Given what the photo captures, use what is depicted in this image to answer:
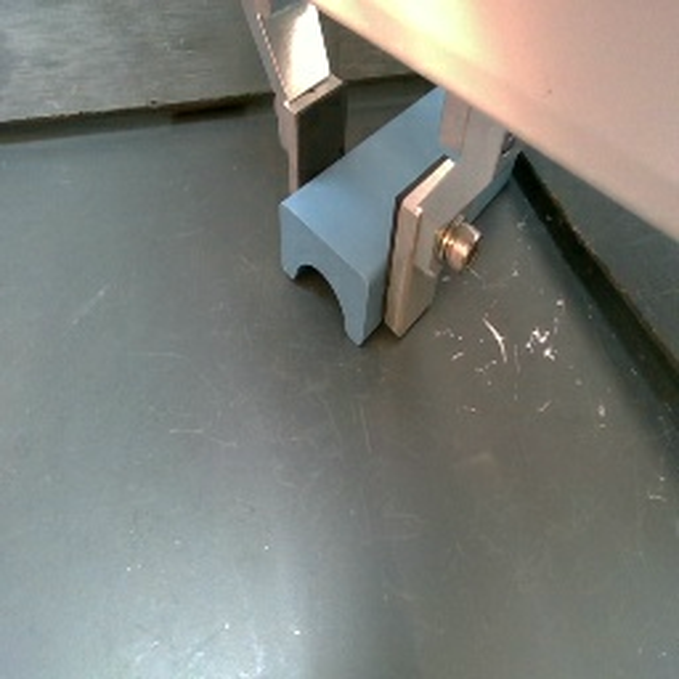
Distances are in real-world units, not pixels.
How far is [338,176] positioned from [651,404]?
11.2cm

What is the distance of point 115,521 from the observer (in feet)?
0.353

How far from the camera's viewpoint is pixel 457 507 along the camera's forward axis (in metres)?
0.110

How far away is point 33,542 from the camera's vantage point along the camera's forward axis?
105mm

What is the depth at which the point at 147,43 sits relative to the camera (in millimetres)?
197

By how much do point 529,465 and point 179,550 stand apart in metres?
0.096

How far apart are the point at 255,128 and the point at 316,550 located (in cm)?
16.0

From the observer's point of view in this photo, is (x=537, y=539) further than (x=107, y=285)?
No

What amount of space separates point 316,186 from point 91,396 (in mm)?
86

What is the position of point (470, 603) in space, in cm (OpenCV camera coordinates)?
(3.3, 4.7, 9.8)

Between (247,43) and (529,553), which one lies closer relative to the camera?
(529,553)

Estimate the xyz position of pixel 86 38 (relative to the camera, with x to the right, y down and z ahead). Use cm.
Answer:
(-11.5, -10.7, 19.3)

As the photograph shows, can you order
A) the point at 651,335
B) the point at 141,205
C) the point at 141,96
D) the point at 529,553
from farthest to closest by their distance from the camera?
the point at 141,96, the point at 141,205, the point at 651,335, the point at 529,553

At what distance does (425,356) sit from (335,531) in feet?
0.173

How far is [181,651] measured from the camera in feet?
0.305

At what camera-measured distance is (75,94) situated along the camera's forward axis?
19.5cm

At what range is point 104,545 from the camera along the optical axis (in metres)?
0.104

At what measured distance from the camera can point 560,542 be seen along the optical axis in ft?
0.345

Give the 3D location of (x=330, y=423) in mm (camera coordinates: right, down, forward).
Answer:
(0, 18, 123)

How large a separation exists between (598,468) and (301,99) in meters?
0.118

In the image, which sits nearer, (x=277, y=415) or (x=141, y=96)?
(x=277, y=415)

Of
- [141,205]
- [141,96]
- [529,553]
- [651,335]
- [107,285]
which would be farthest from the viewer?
[141,96]

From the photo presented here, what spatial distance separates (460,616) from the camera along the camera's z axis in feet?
0.317
